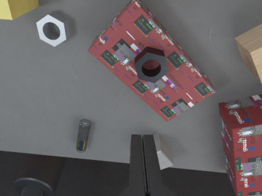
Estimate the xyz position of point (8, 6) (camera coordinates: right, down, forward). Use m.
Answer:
(-0.110, -0.081, 0.176)

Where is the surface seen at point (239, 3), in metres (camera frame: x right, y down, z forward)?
(0.114, -0.101, 0.226)

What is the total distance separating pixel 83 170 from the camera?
69.8cm

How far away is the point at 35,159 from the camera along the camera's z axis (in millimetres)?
443

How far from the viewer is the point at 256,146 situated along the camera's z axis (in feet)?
0.886

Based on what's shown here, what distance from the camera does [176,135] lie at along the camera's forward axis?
1.118 ft

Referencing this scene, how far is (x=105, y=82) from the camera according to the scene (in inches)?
11.31

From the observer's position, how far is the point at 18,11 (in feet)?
0.626

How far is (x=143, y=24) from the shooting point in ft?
0.678

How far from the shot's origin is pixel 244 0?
22.4cm

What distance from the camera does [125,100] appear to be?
30.4cm
